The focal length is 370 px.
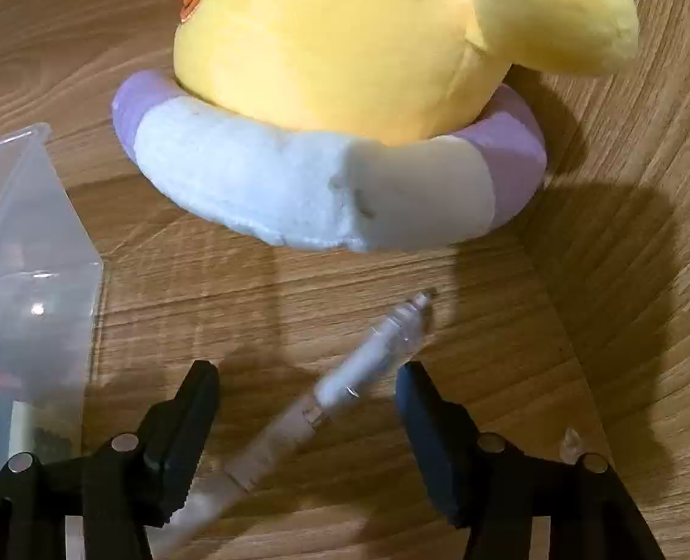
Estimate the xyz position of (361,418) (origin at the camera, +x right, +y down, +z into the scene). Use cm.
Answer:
(0.6, 4.7, 12.1)

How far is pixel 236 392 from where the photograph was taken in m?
0.121

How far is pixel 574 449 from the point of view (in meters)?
0.115

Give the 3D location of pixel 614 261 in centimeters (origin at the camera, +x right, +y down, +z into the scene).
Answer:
(10.6, -0.7, 11.8)

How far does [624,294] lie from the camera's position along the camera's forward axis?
114 millimetres

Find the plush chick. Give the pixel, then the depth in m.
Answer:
(354, 29), 0.082 m

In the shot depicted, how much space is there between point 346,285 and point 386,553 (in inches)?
4.00

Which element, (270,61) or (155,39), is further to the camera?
(155,39)

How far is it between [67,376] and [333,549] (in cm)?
10.9

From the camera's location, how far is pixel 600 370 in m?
0.125

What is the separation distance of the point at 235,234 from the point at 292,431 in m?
0.089

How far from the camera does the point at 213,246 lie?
0.154 metres

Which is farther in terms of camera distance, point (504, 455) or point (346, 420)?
point (346, 420)

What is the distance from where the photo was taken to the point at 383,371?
130 millimetres

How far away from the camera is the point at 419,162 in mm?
86

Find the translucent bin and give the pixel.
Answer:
[27,252]

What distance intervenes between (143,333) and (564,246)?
0.180m

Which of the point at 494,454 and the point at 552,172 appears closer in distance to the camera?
the point at 494,454

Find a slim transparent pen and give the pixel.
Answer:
[358, 377]

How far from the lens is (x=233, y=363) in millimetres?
127
